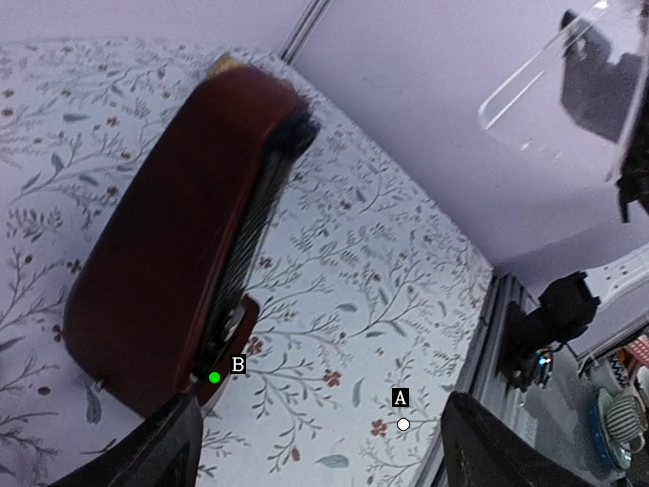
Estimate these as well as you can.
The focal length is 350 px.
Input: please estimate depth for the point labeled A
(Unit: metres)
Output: 0.284 m.
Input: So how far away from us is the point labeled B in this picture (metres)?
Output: 0.166 m.
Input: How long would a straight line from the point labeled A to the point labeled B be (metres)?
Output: 0.203 m.
